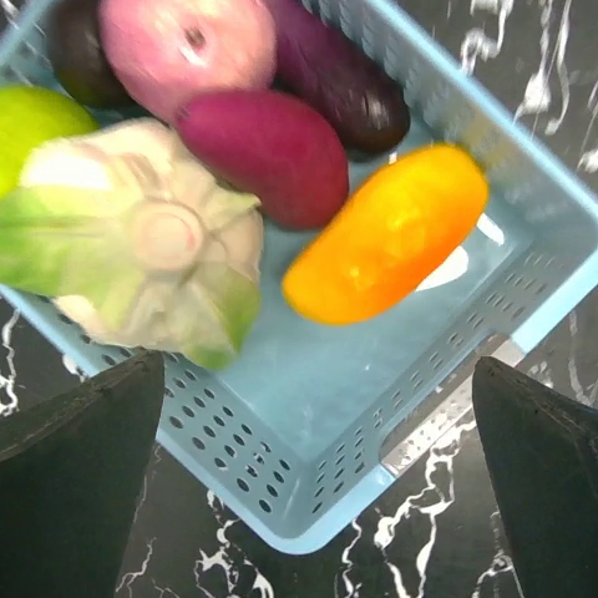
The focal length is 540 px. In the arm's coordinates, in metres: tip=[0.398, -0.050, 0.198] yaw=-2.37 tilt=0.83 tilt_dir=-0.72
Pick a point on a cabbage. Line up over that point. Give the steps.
Cabbage: pixel (142, 243)
Where the gripper would land: (340, 327)
Error right in the image ≈ -0.084 m
Error up in the image ≈ 0.040 m
Image right, in the arm's axes = (cos(yaw), sin(yaw)) = (cos(-2.37), sin(-2.37)) = (-0.717, -0.697)
Image up, in the arm's axes = (-sin(yaw), cos(yaw)) = (0.697, -0.717)
Move = error right * image right + error up * image up = -0.084 * (-0.717, -0.697) + 0.040 * (0.697, -0.717) = (0.088, 0.030) m
Goal = tip + move = (0.398, -0.050) + (0.088, 0.030) = (0.486, -0.020) m
Distance to move = sqrt(0.088^2 + 0.030^2) = 0.093 m
Lined up to begin with (within 0.02 m)? 0.093 >= 0.02, so no
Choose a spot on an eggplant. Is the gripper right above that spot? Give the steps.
Eggplant: pixel (336, 76)
Where the gripper would land: (340, 327)
Error right in the image ≈ -0.002 m
Error up in the image ≈ 0.124 m
Image right, in the arm's axes = (cos(yaw), sin(yaw)) = (cos(-2.37), sin(-2.37)) = (-0.717, -0.697)
Image up, in the arm's axes = (-sin(yaw), cos(yaw)) = (0.697, -0.717)
Move = error right * image right + error up * image up = -0.002 * (-0.717, -0.697) + 0.124 * (0.697, -0.717) = (0.088, -0.088) m
Goal = tip + move = (0.398, -0.050) + (0.088, -0.088) = (0.486, -0.138) m
Distance to move = sqrt(0.088^2 + (-0.088)^2) = 0.124 m
Lined up (within 0.02 m)? 0.124 >= 0.02, so no
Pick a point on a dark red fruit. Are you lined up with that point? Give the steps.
Dark red fruit: pixel (274, 152)
Where the gripper would land: (340, 327)
Error right in the image ≈ -0.026 m
Error up in the image ≈ 0.078 m
Image right, in the arm's axes = (cos(yaw), sin(yaw)) = (cos(-2.37), sin(-2.37)) = (-0.717, -0.697)
Image up, in the arm's axes = (-sin(yaw), cos(yaw)) = (0.697, -0.717)
Move = error right * image right + error up * image up = -0.026 * (-0.717, -0.697) + 0.078 * (0.697, -0.717) = (0.073, -0.038) m
Goal = tip + move = (0.398, -0.050) + (0.073, -0.038) = (0.471, -0.088) m
Distance to move = sqrt(0.073^2 + (-0.038)^2) = 0.082 m
Lined up (within 0.02 m)? 0.082 >= 0.02, so no
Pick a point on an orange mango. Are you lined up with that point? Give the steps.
Orange mango: pixel (385, 237)
Where the gripper would land: (340, 327)
Error right in the image ≈ 0.022 m
Error up in the image ≈ 0.044 m
Image right, in the arm's axes = (cos(yaw), sin(yaw)) = (cos(-2.37), sin(-2.37)) = (-0.717, -0.697)
Image up, in the arm's axes = (-sin(yaw), cos(yaw)) = (0.697, -0.717)
Move = error right * image right + error up * image up = 0.022 * (-0.717, -0.697) + 0.044 * (0.697, -0.717) = (0.015, -0.047) m
Goal = tip + move = (0.398, -0.050) + (0.015, -0.047) = (0.413, -0.097) m
Distance to move = sqrt(0.015^2 + (-0.047)^2) = 0.049 m
Lined up (within 0.02 m)? 0.049 >= 0.02, so no
